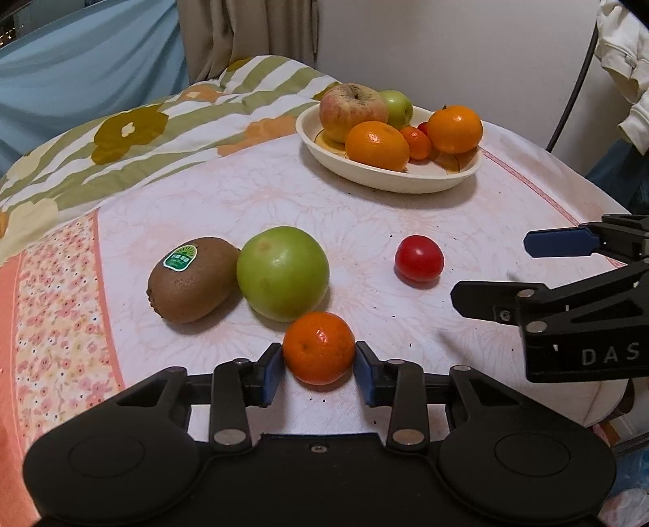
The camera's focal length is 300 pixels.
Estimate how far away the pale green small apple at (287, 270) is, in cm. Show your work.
Physical size: about 5.0 cm
Edge pixels: (243, 295), (323, 251)
Apparent size = sqrt((323 - 243)^2 + (295 - 251)^2) = 91 px
Depth = focal length * physical size / apparent size = 300 * 5.0 / 91 = 16.5 cm
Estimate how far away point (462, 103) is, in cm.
82.6
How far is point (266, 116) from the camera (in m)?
0.735
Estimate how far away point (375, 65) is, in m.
1.007
